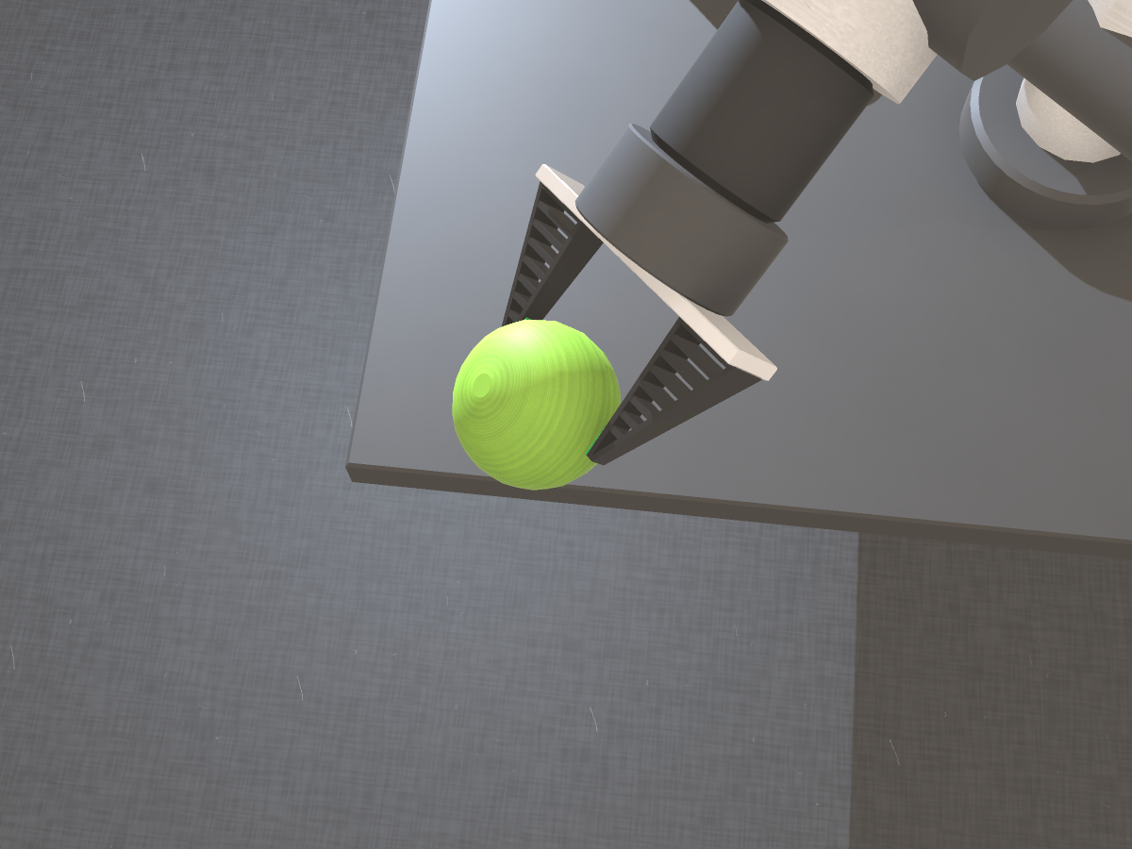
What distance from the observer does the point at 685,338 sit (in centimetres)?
48.1

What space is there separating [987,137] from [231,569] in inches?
47.38

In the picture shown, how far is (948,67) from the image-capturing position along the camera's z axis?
0.900m

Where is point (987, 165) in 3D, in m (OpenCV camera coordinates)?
(0.257, -0.158, 0.844)

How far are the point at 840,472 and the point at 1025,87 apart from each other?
0.851ft

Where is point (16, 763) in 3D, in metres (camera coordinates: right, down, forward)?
(-0.664, 0.410, 1.674)

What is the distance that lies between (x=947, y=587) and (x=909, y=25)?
1.394 metres

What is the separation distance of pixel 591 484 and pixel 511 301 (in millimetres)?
271

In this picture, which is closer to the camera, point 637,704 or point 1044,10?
point 1044,10

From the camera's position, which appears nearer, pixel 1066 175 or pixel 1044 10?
pixel 1044 10

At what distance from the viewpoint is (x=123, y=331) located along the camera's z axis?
1.894m

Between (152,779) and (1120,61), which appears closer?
(1120,61)

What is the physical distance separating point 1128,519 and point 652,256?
0.442 meters

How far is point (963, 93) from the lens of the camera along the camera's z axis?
0.892 m

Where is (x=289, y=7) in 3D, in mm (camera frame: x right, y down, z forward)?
(-420, -633, 2099)

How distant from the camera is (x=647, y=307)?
836mm

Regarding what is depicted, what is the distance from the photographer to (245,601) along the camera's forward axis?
1.748 m

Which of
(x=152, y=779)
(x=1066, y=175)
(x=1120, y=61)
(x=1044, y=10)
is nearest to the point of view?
(x=1044, y=10)

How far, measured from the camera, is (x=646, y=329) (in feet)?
2.725

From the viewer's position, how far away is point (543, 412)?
0.485 metres

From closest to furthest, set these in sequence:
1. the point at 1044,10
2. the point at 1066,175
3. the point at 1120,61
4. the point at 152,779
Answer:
the point at 1044,10, the point at 1120,61, the point at 1066,175, the point at 152,779

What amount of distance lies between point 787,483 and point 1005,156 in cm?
24.2

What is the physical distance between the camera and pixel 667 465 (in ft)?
2.616
